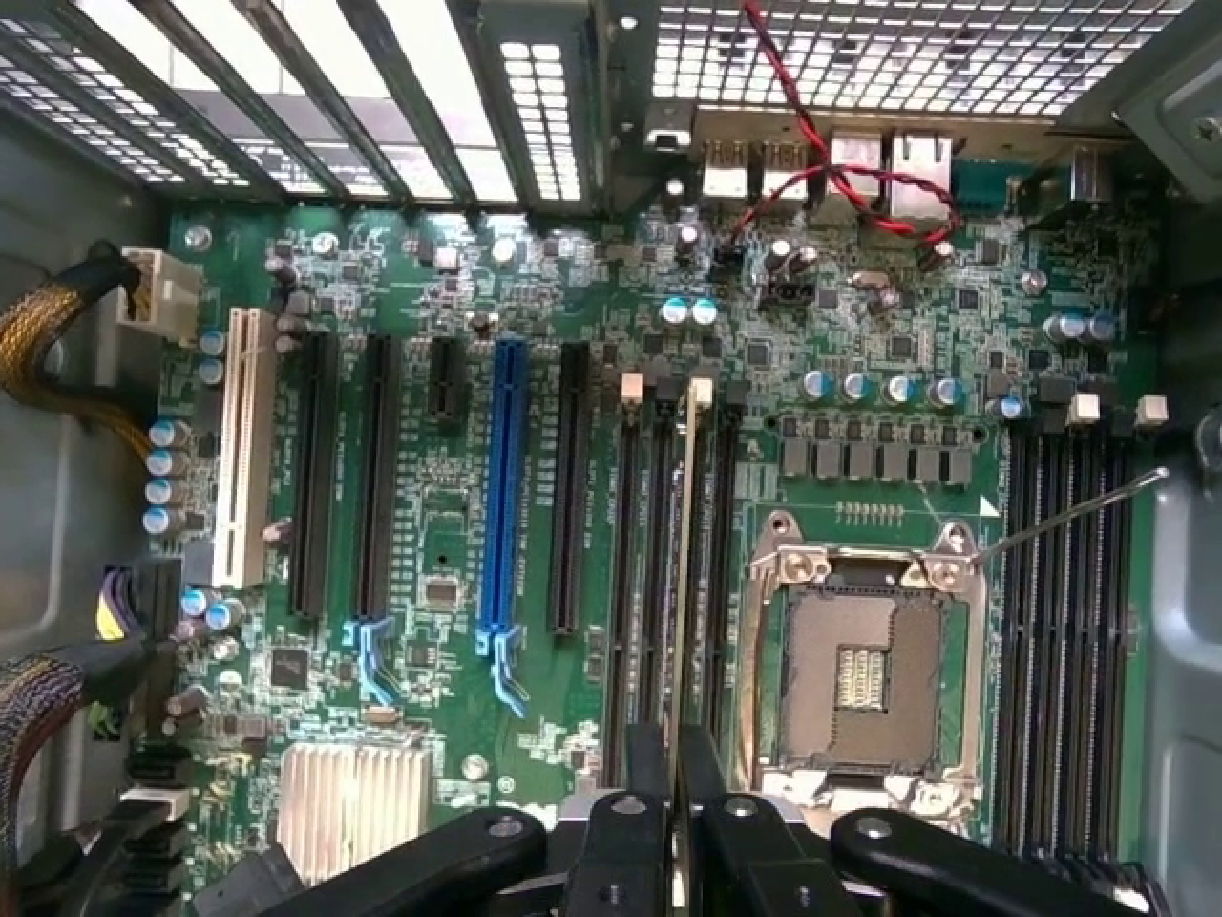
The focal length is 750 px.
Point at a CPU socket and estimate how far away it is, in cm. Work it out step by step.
Position in the image: (865, 660)
Opposite edges: (742, 666), (982, 678)
Apparent size = √((982 - 742)² + (678 - 666)²) = 240 px
True size ≈ 7.7 cm
Distance from the camera = focal length · true size / apparent size = 750 · 7.7 / 240 = 24.1 cm
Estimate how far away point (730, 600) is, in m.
0.239
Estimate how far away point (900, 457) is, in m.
0.235
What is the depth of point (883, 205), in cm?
21.7
